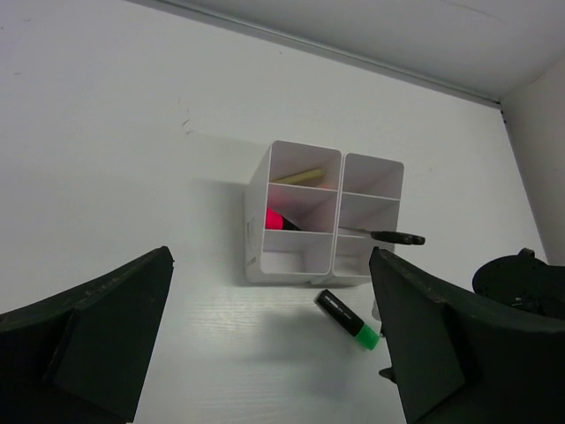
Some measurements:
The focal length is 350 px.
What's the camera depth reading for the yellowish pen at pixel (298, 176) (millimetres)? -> 469
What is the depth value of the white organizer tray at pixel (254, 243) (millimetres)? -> 429
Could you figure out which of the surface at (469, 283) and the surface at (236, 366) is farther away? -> surface at (469, 283)
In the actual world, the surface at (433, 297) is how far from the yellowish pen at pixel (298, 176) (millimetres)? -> 387
